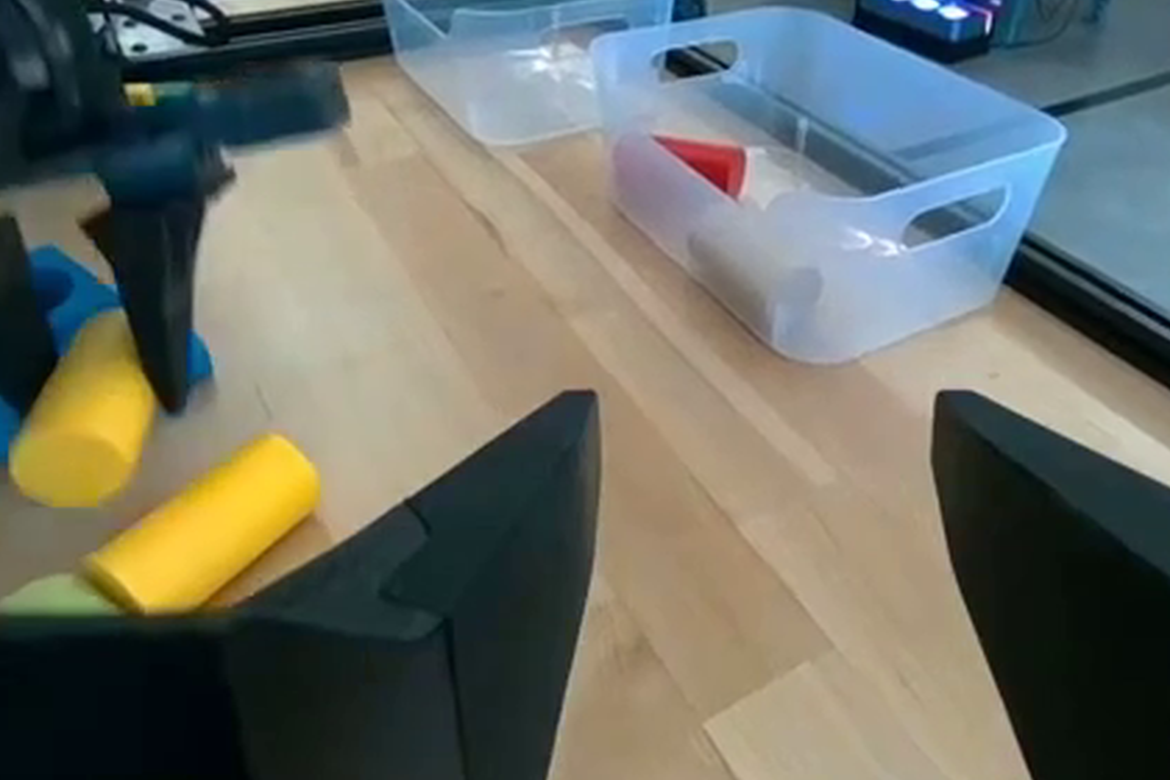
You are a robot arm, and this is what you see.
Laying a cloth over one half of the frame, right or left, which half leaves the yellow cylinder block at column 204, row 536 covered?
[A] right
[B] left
[B]
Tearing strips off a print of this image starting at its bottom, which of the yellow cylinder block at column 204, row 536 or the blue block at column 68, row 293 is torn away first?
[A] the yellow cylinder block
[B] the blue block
[A]
